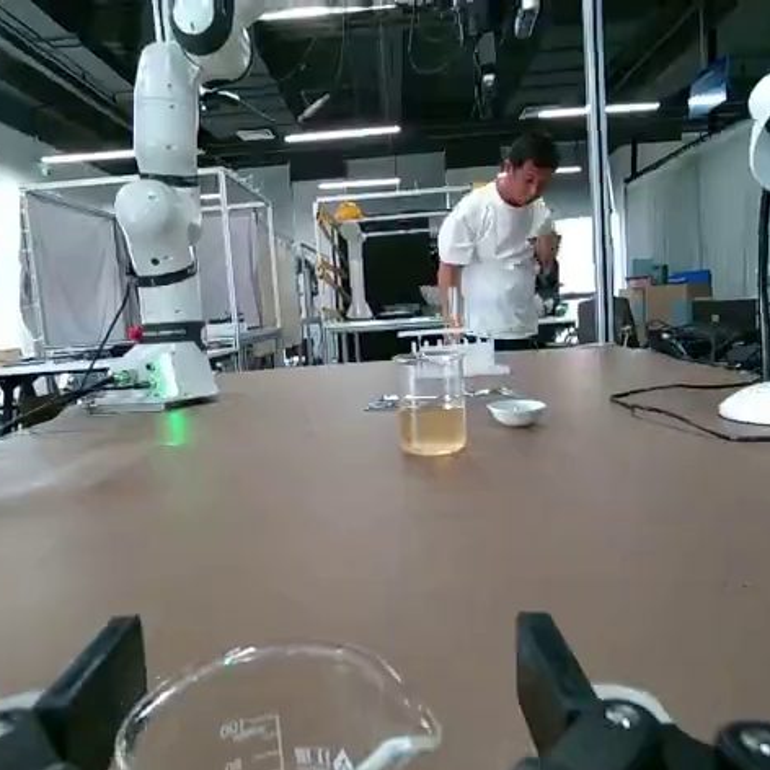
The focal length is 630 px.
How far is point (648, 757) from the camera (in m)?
0.101
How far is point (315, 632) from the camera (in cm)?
30.7
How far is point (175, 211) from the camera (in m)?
1.085
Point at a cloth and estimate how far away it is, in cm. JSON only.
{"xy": [486, 237], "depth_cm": 224.4}
